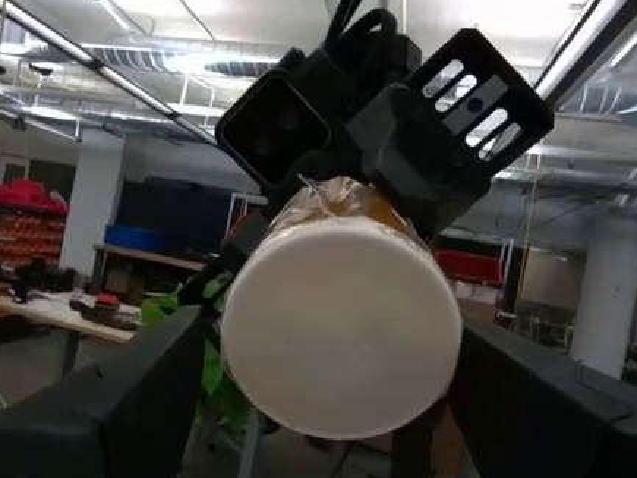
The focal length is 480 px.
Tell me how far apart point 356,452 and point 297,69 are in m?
2.618

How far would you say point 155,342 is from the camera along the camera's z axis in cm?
8.2

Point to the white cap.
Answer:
(343,330)

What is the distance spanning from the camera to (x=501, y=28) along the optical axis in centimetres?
341.1

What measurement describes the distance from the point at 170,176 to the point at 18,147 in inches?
69.48

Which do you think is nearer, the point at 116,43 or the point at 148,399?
the point at 148,399

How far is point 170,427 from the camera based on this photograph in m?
0.080

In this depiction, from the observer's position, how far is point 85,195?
518.0cm

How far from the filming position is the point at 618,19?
1.925 m

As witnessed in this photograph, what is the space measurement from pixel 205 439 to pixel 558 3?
3535mm

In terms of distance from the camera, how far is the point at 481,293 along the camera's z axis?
120.91 inches

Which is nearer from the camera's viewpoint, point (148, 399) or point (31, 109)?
point (148, 399)

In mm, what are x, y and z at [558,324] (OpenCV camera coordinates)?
(2565, 924, 5228)

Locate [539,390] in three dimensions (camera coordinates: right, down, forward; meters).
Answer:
(0.034, 0.023, 0.074)

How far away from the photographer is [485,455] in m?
0.089

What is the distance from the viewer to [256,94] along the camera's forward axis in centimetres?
23.5

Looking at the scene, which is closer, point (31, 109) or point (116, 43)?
point (116, 43)
